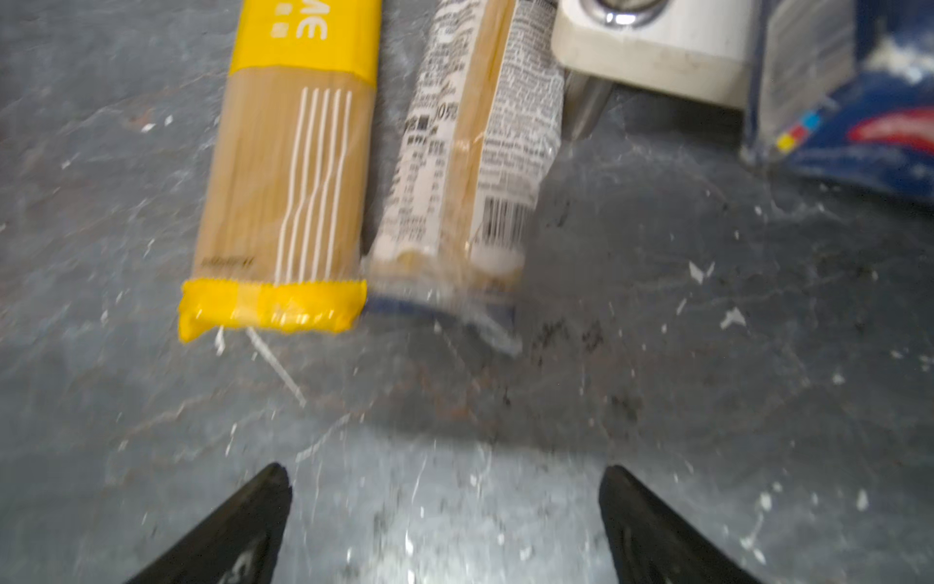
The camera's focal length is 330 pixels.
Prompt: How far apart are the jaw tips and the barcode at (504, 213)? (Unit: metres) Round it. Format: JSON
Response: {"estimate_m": 0.10}

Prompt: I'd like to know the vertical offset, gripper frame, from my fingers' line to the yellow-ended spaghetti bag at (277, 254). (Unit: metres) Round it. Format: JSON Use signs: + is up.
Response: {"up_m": 0.03}

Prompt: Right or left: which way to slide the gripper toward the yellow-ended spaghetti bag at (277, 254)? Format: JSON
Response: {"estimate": "left"}

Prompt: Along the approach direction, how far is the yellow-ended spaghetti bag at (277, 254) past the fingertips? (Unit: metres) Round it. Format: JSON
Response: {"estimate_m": 0.08}

